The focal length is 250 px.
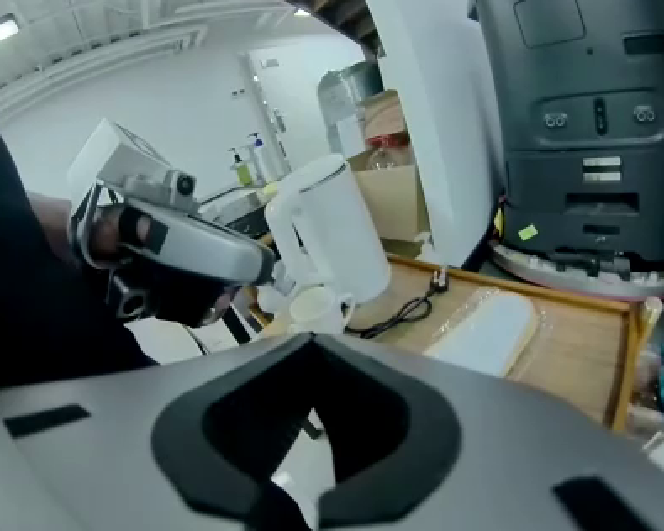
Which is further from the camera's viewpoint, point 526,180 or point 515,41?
point 526,180

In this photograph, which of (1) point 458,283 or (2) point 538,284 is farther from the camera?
(2) point 538,284

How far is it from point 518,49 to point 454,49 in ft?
0.90

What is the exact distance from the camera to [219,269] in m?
0.14

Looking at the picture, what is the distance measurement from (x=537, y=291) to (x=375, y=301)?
27.3 centimetres

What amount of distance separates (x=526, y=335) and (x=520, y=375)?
5.8cm

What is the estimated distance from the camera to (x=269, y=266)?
0.15 metres

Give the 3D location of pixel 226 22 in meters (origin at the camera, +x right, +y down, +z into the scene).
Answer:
(-1.381, -3.106, 2.213)

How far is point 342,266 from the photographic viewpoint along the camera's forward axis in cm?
45.3

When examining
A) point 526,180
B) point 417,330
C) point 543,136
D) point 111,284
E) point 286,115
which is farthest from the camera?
point 286,115

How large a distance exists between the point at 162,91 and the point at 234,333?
10.202ft

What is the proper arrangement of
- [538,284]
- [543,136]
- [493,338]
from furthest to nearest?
[538,284] → [543,136] → [493,338]

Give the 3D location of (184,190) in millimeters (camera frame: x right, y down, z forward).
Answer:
(-132, -63, 199)

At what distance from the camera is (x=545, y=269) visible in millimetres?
675

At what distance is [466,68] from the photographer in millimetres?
675

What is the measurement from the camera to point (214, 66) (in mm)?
2359

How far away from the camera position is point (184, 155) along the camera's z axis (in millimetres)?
2489

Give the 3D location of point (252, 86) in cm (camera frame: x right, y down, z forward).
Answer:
(-103.2, -230.5, 269.6)

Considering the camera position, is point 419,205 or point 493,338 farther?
point 419,205

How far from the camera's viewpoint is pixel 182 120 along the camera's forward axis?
2.36 metres

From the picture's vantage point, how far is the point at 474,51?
0.69m

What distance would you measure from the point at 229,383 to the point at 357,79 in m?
2.06

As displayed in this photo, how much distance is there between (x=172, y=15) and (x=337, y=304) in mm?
3114
